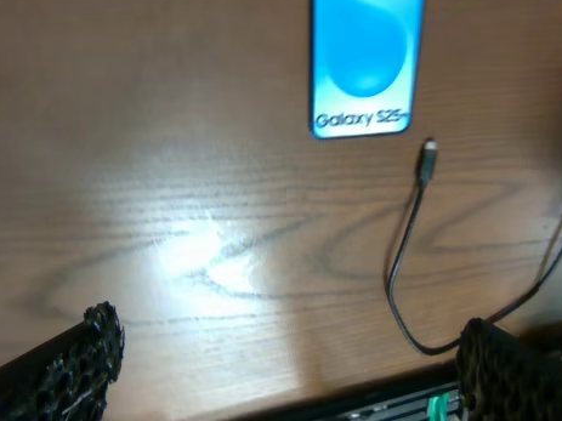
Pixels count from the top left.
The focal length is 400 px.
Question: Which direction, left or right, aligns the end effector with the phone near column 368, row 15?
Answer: Right.

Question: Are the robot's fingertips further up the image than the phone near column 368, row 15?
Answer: No.

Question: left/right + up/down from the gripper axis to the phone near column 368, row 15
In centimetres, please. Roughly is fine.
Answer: 5 cm right, 7 cm up.

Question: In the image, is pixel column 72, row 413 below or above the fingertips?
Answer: Below.

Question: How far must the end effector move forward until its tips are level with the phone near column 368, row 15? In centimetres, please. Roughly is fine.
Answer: ~20 cm.

